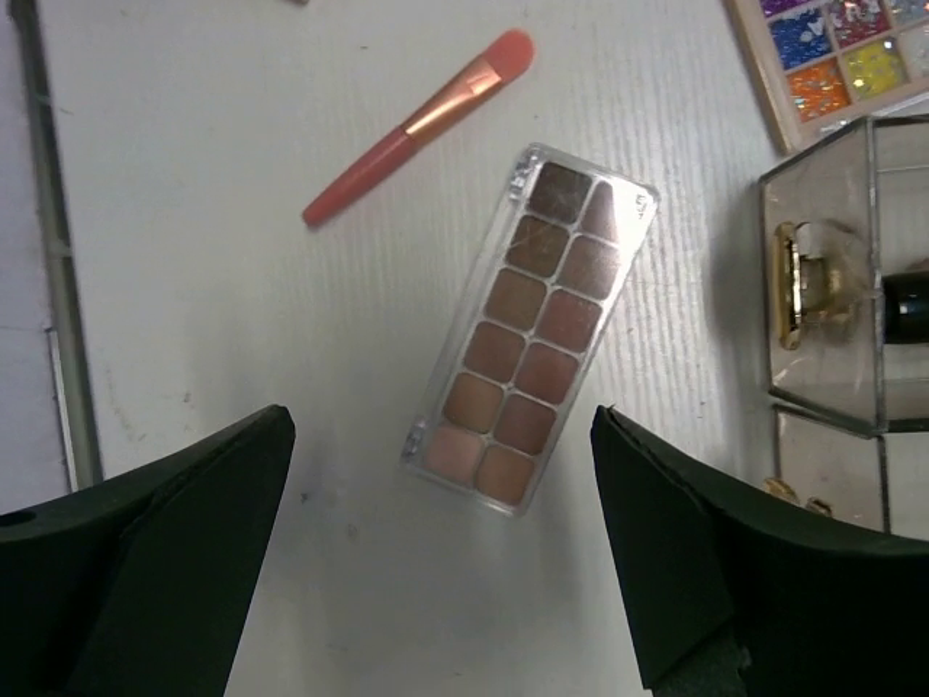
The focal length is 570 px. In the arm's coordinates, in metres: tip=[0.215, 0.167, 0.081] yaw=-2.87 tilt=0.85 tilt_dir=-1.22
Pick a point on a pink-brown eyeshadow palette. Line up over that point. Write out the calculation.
Pink-brown eyeshadow palette: pixel (572, 221)
Spot straight below the gripper: (464, 394)
Gap right in the image: about 0.039 m
Gap up in the image: about 0.065 m
Image right, in the arm's axes = (cos(yaw), sin(yaw)) = (cos(-2.87), sin(-2.87)) = (-0.963, -0.268)
Image up, in the arm's axes = (-sin(yaw), cos(yaw)) = (0.268, -0.963)
Move = gap right * image right + gap up * image up = 0.039 * (-0.963, -0.268) + 0.065 * (0.268, -0.963) = (-0.020, -0.073) m
New position = tip + move = (0.215, 0.167) + (-0.020, -0.073) = (0.195, 0.094) m
Distance to move = sqrt((-0.020)^2 + (-0.073)^2) = 0.076 m
Already lined up (within 0.02 m)? 0.076 >= 0.02, so no
